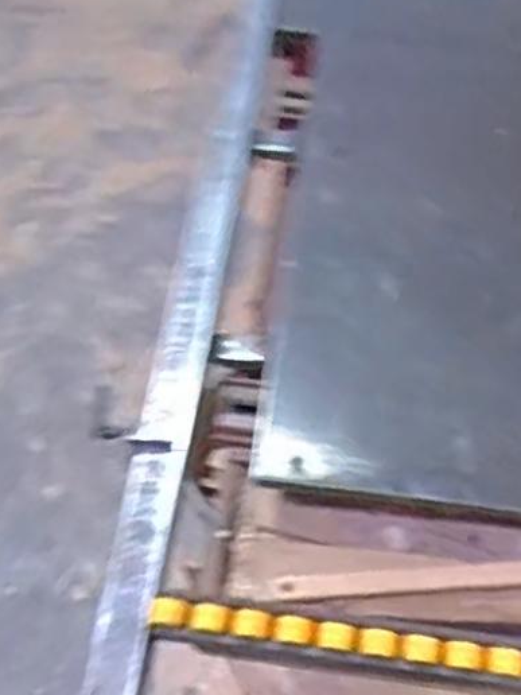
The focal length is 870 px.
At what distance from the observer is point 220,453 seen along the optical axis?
2.677 feet

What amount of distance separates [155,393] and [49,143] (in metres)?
1.148

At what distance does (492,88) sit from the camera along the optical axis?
1079 millimetres

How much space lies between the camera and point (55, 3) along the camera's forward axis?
6.841 ft

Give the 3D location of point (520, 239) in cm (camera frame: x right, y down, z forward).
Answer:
(27.3, -11.4, 91.3)

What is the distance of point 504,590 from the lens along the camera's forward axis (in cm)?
74.8

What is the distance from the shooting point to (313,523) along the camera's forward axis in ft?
2.647

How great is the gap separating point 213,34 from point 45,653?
1.323 metres

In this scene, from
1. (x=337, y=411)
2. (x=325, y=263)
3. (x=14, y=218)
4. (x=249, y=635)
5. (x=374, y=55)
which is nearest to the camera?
(x=249, y=635)

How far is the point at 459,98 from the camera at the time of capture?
42.94 inches

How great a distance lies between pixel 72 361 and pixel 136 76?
2.277 ft

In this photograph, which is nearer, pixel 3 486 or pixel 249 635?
pixel 249 635

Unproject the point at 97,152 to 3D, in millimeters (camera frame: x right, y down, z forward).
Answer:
(-331, -396, 1819)

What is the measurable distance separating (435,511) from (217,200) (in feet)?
1.295

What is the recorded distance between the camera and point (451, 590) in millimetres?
755

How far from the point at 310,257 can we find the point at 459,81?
1.260 ft

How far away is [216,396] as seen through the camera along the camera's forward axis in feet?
2.757

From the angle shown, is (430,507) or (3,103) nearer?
(430,507)

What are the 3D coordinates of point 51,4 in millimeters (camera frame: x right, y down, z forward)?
(-482, -793, 2086)

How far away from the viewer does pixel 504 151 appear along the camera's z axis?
106.2 cm

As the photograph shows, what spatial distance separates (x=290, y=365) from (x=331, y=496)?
127mm

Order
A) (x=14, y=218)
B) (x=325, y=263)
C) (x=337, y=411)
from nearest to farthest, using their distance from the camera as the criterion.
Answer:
(x=337, y=411) → (x=325, y=263) → (x=14, y=218)

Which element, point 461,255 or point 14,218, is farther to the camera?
point 14,218
